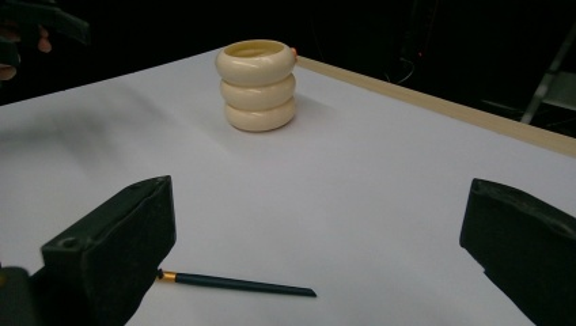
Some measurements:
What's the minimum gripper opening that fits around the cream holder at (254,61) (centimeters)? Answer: 9.7 centimeters, roughly.
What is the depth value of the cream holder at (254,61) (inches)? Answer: I'd estimate 13.7 inches.
